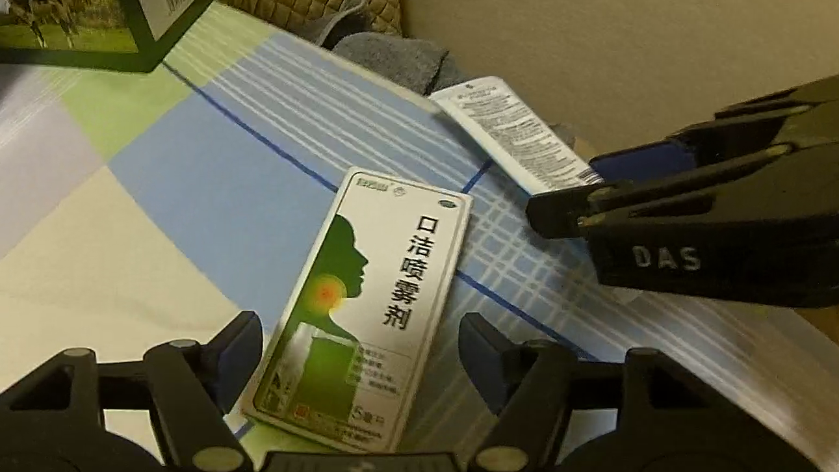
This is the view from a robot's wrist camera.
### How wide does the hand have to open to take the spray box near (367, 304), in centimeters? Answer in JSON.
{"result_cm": 6.2}

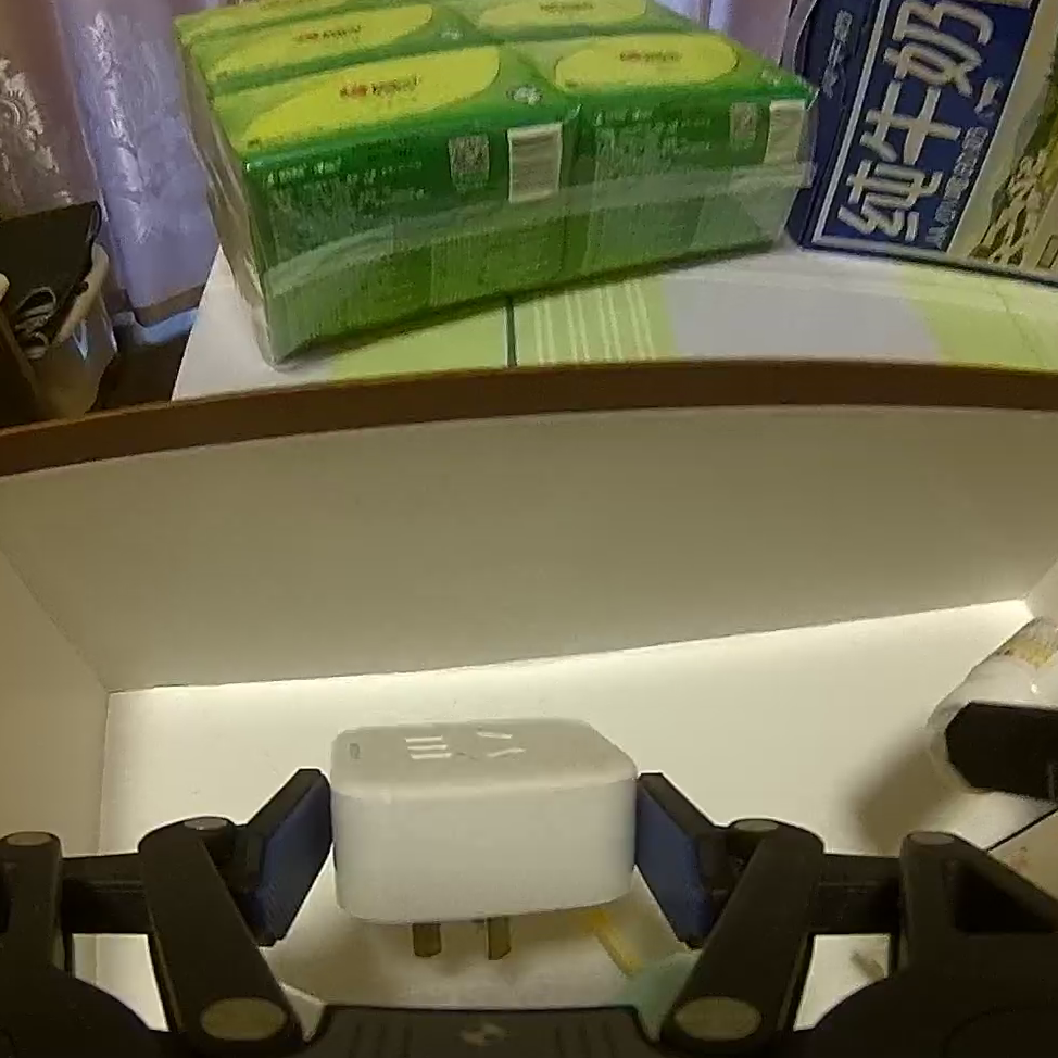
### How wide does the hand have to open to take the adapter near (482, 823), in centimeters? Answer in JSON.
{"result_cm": 5.1}

